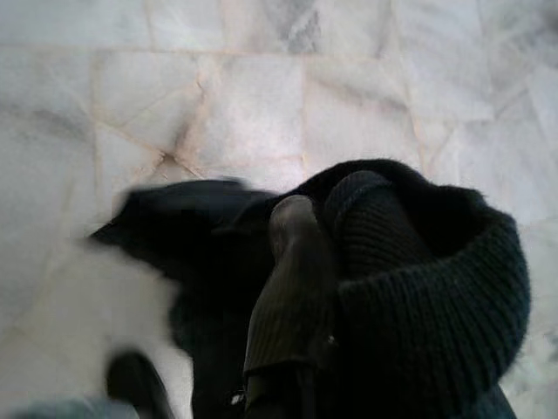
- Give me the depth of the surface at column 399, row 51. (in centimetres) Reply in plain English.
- Measured from the camera, the surface at column 399, row 51 is 85.9 cm away.
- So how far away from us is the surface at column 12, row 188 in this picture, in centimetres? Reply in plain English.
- The camera sees the surface at column 12, row 188 at a depth of 56.7 cm.
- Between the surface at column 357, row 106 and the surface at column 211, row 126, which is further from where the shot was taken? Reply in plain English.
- Between the surface at column 211, row 126 and the surface at column 357, row 106, the object deeper in the scene is the surface at column 357, row 106.
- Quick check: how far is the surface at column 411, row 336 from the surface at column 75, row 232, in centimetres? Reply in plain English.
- Between the surface at column 411, row 336 and the surface at column 75, row 232, the distance is 62.8 cm.
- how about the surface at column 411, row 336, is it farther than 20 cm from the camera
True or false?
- false
